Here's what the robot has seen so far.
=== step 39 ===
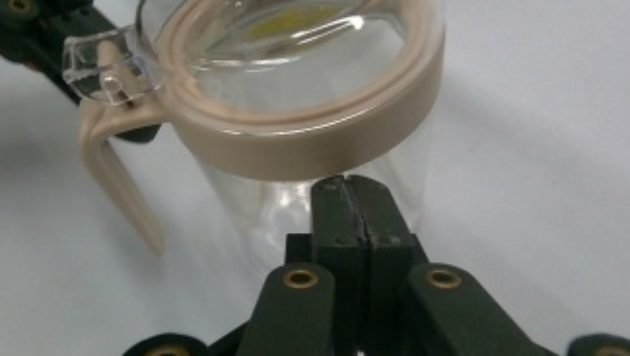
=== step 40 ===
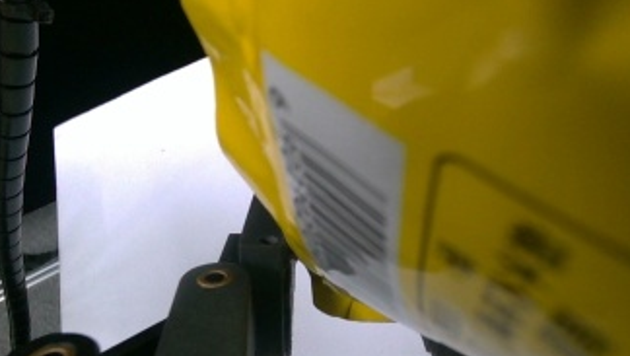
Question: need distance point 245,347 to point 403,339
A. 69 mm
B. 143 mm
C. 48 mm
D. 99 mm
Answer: B

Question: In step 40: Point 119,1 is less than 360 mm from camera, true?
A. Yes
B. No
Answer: B

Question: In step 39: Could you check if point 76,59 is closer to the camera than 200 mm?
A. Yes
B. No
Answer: A

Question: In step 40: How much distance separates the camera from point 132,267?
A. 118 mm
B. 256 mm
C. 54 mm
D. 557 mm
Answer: B

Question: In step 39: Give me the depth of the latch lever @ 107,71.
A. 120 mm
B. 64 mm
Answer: A

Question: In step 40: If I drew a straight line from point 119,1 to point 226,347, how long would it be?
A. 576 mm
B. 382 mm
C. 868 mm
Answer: C

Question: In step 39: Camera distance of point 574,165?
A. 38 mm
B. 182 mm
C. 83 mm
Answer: B

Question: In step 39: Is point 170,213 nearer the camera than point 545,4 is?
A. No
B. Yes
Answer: B

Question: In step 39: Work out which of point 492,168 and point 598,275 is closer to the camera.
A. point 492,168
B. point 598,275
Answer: B

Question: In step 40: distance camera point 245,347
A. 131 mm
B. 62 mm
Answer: B

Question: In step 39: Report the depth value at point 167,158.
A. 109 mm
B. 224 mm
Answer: B

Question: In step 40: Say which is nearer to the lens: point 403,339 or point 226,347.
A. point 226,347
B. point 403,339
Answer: A

